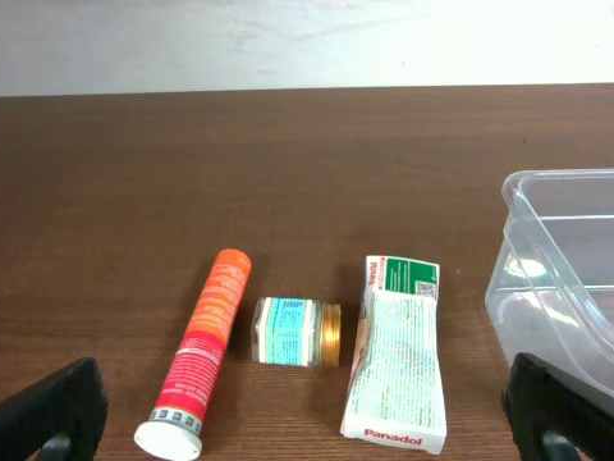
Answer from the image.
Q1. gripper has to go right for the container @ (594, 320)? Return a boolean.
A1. true

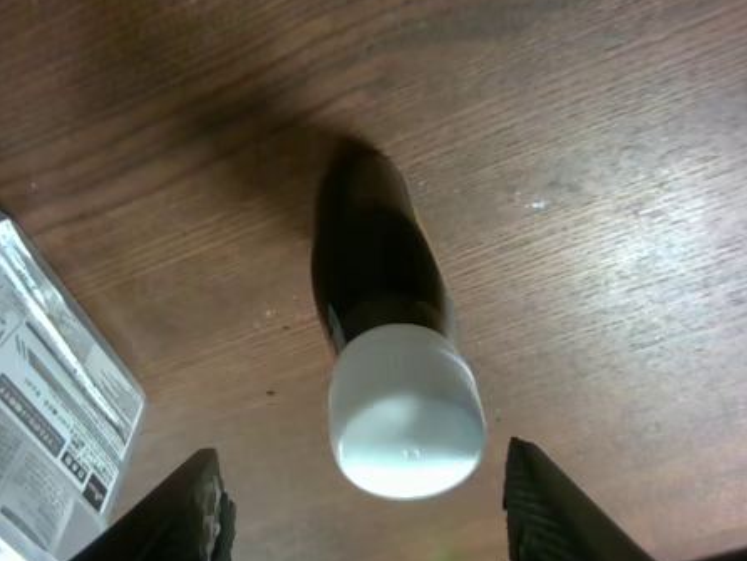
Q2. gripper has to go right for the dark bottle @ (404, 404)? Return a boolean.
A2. true

